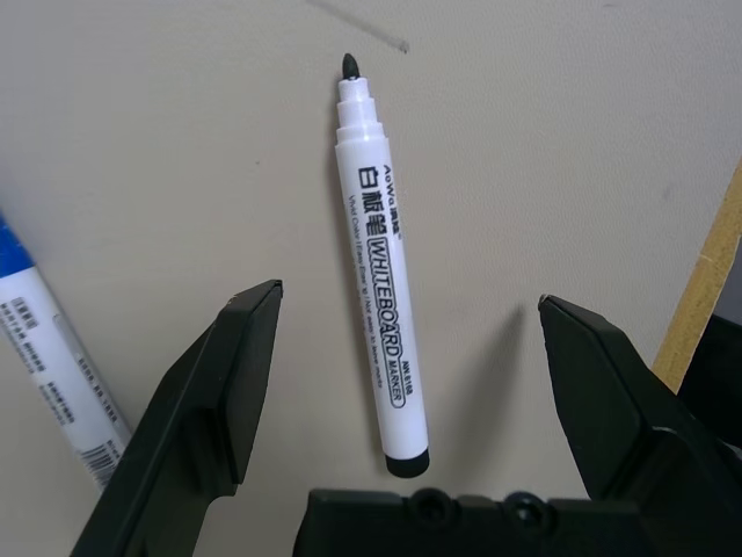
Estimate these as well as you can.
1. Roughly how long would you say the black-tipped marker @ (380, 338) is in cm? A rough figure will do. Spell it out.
thirteen centimetres
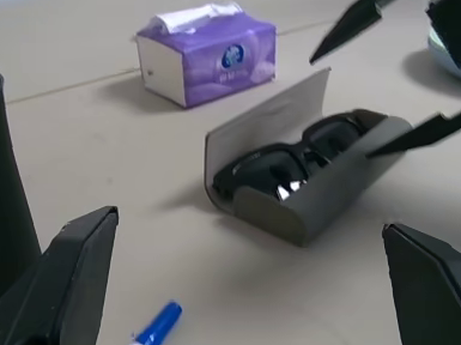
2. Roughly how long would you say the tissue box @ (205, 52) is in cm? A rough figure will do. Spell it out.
fifteen centimetres
